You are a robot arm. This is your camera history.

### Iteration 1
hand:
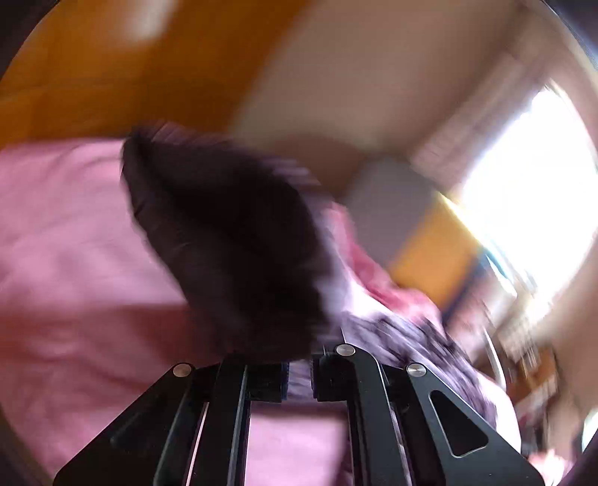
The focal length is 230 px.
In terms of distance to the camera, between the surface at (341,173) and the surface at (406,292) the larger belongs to the surface at (341,173).

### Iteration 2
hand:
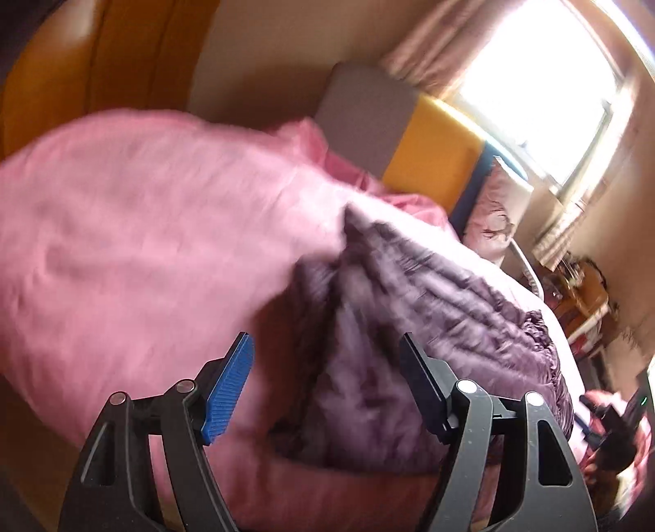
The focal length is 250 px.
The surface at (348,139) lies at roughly ninety-six centimetres from the camera.
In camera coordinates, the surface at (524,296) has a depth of fifty-six centimetres.
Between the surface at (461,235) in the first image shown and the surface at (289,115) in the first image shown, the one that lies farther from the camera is the surface at (289,115) in the first image shown.
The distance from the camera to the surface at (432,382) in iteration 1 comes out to six centimetres.
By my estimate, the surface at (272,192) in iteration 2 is thirty-nine centimetres from the camera.
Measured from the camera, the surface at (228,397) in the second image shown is eight centimetres away.
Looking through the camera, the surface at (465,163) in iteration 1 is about ninety-two centimetres away.
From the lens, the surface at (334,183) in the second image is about fifty centimetres away.
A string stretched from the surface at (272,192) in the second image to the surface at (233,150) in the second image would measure seventeen centimetres.
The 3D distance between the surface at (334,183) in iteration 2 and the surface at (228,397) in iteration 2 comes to forty-eight centimetres.
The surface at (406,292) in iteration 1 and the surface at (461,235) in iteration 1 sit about forty-two centimetres from each other.
